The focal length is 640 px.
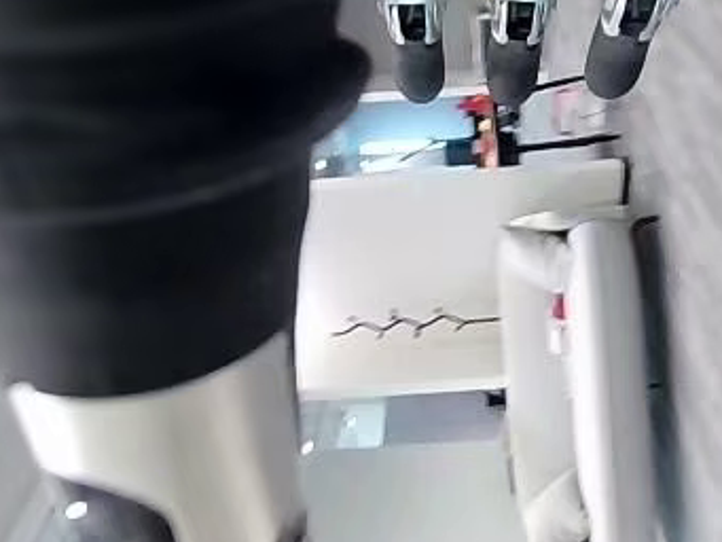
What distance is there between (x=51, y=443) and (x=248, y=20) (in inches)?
2.14

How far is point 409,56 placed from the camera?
0.190 m

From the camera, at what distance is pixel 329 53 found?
68 millimetres

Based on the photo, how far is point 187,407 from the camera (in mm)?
78

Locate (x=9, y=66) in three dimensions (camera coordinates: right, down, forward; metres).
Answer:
(-0.030, -0.017, 0.056)

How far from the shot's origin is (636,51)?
0.143 meters

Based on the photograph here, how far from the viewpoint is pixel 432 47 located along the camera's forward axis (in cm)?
17.8

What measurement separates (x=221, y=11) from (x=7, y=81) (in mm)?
19

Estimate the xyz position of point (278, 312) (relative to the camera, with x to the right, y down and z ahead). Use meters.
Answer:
(-0.010, 0.005, 0.082)

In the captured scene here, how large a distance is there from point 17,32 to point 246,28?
0.061ft

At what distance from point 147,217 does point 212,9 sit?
0.071ft

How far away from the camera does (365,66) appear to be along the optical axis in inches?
2.85

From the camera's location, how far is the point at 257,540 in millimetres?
91

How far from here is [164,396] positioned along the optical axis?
77 millimetres

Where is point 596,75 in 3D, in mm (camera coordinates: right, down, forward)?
(60, -50, 156)

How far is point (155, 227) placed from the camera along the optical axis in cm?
6.7
